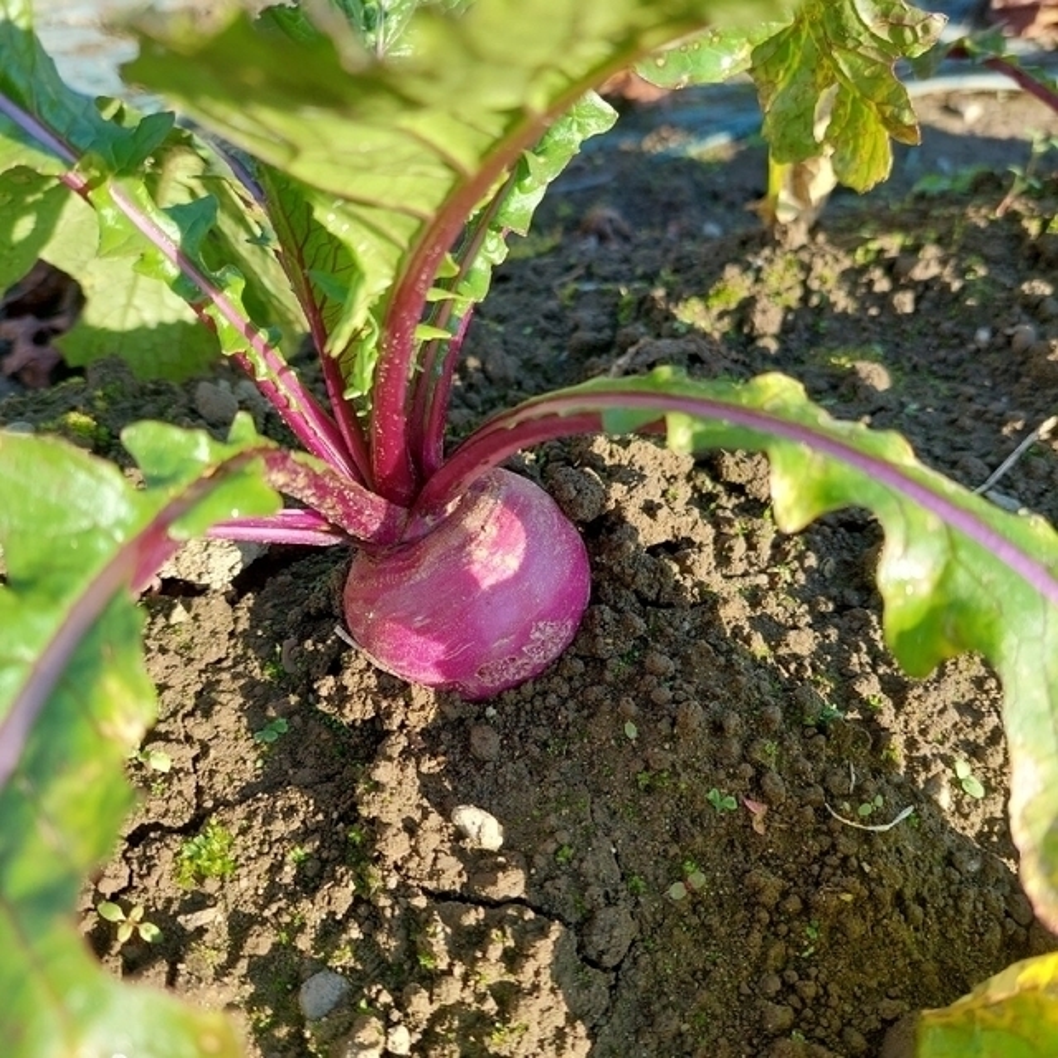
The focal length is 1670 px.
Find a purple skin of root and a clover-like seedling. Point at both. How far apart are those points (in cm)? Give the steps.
Purple skin of root: pixel (473, 592), depth ≈ 51.6 cm
Clover-like seedling: pixel (129, 921), depth ≈ 50.3 cm
Offset in the image plane ≈ 14.3 cm
Depth offset = 51.6 - 50.3 = 1.3 cm
Straight-line distance = sqrt(offset in the image plane^2 + depth offset^2) = sqrt(14.3^2 + 1.3^2) = 14.4 cm
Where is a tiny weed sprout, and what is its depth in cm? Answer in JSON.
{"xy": [205, 857], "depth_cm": 51.3}
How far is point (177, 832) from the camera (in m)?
0.519
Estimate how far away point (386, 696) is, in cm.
53.8
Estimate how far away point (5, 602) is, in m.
0.408
